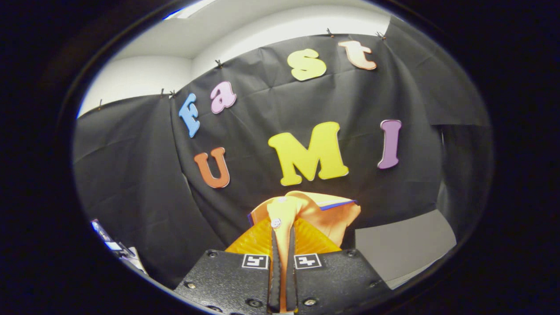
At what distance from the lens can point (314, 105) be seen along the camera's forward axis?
616 millimetres

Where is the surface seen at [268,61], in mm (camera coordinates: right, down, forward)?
(-70, -611, 612)

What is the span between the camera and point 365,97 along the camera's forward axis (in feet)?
1.730

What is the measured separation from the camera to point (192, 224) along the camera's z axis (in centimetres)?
89.0

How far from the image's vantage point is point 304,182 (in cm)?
72.1

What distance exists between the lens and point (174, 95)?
34.32 inches

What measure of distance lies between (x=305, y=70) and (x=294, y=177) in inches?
25.28

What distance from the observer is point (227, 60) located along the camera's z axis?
66.6 centimetres

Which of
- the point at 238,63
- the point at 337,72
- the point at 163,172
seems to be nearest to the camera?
the point at 337,72

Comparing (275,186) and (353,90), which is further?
(275,186)

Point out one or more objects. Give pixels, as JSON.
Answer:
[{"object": "black booth wall", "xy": [131, 175]}, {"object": "orange garment", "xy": [318, 214]}]

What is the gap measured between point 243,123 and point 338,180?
23.82 inches

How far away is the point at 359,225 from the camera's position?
2.167ft

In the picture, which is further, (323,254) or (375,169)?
(375,169)

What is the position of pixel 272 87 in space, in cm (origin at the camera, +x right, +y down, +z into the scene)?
(-4.2, -41.4, 64.8)

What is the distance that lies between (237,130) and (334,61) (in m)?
0.682

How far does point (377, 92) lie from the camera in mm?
496

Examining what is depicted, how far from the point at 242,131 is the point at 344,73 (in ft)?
2.116
